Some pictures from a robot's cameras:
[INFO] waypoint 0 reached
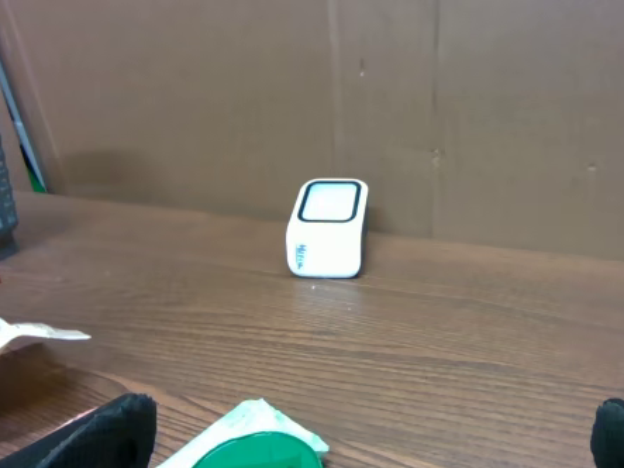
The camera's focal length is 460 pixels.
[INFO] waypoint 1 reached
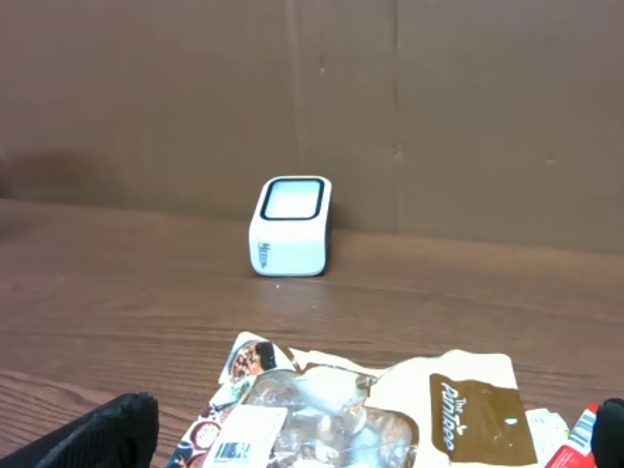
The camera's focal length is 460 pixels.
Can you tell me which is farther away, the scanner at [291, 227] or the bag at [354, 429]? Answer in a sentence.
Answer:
Ranking the scanner at [291, 227] and the bag at [354, 429] by depth, the farther comes out as the scanner.
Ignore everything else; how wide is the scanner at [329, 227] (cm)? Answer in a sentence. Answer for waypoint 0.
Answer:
Measured across, the scanner at [329, 227] comes to 9.3 centimetres.
